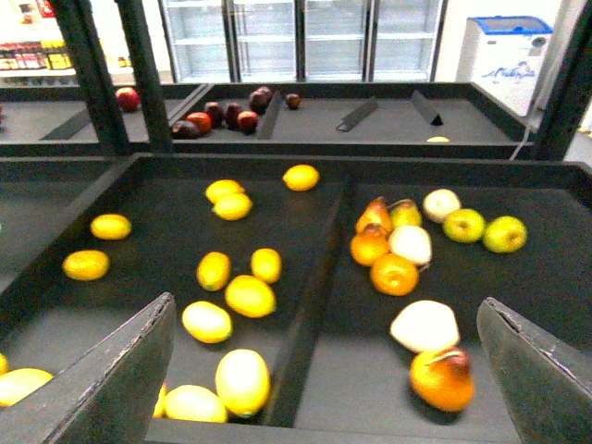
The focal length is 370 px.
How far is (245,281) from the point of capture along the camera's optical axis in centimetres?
63.6

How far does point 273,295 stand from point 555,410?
1.997 ft

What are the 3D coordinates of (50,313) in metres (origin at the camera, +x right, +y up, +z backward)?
(-0.441, -0.155, -0.653)

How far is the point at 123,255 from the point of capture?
2.550 ft

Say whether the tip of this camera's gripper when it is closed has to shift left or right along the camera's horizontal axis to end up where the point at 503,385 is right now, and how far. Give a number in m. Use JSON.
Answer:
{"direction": "right", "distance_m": 0.043}

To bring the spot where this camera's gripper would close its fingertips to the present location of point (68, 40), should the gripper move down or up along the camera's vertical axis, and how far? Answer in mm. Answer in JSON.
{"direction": "up", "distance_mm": 493}

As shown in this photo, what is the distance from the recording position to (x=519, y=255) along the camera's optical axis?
0.745 meters

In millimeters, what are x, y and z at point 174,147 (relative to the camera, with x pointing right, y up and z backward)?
(-375, 242, -1128)

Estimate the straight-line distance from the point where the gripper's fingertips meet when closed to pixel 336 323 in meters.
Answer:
0.536

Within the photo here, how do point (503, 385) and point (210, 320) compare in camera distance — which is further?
point (210, 320)

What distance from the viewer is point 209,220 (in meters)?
0.879

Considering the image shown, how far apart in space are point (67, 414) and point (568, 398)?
0.299ft

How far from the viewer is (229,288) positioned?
0.636 m

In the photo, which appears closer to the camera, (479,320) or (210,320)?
(479,320)

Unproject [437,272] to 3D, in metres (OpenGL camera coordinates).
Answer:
(0.272, -0.089, -0.711)

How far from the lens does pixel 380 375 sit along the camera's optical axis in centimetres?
51.9

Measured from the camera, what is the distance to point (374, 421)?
464 millimetres

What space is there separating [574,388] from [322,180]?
0.953 m

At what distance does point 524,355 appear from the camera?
8.1cm

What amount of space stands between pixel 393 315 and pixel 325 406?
0.669ft

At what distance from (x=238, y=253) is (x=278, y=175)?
0.320m

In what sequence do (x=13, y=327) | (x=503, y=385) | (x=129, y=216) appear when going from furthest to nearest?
(x=129, y=216)
(x=13, y=327)
(x=503, y=385)

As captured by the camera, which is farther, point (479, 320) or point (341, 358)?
point (341, 358)

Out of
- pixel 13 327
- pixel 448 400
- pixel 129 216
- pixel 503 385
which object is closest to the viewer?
pixel 503 385

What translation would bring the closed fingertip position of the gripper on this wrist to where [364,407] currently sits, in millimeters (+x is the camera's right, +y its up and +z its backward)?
(82, -215, -381)

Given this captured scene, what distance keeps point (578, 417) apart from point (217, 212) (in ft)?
2.778

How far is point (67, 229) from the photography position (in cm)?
77.3
